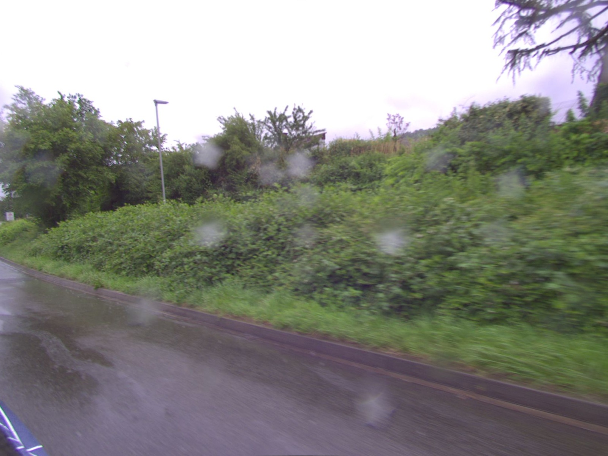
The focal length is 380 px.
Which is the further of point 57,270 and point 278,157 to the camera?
point 278,157

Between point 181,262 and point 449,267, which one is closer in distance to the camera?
point 449,267

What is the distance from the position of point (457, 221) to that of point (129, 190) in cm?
2481

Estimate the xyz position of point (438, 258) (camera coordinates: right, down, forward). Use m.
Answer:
(1.84, 0.41, 5.17)

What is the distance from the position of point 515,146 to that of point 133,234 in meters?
10.9

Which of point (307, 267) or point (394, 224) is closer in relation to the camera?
point (307, 267)

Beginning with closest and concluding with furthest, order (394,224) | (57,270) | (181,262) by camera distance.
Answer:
(394,224), (181,262), (57,270)

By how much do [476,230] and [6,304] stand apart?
30.8 feet

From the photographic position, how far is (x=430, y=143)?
1413cm

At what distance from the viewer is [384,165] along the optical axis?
14734mm

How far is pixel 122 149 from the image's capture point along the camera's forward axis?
1043 inches

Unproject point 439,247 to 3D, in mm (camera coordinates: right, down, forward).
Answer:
(1830, 259, 5117)

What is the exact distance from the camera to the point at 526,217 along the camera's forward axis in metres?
5.70

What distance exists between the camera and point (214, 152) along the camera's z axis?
1845 cm

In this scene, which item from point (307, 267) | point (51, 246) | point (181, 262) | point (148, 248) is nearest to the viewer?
point (307, 267)

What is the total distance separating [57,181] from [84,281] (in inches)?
534

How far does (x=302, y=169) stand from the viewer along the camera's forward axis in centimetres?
1838

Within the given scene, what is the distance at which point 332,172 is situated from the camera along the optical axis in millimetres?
16235

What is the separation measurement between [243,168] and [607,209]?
15.9 meters

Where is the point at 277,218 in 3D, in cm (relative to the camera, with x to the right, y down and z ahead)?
(-57, -20, 835)

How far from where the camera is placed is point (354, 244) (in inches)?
239

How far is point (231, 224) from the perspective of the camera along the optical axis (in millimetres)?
9700

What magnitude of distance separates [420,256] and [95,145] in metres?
23.5
